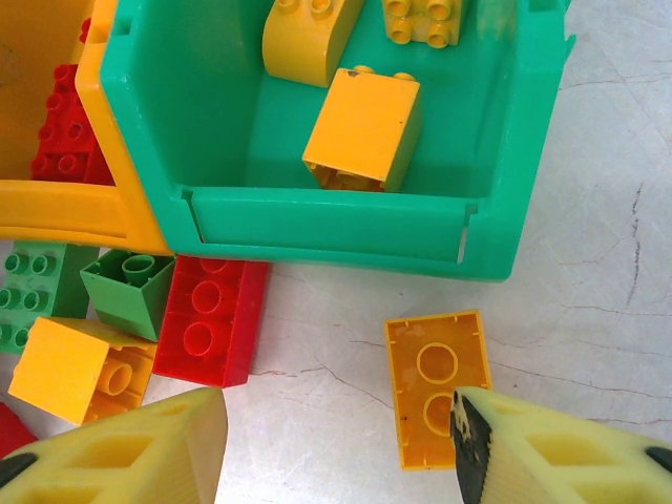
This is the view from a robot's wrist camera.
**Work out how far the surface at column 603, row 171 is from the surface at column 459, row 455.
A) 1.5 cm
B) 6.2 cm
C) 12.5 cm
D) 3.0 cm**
C

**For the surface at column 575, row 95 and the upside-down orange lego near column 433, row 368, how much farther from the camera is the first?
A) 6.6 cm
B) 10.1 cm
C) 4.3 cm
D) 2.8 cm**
D

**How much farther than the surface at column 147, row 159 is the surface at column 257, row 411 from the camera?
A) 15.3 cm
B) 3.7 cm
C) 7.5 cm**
B

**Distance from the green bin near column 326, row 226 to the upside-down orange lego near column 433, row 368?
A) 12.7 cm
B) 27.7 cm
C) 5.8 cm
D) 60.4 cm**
C

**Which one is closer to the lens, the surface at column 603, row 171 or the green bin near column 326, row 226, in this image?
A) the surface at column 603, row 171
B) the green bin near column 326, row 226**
B

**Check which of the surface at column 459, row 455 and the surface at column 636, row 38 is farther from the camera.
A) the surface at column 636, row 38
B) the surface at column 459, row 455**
A

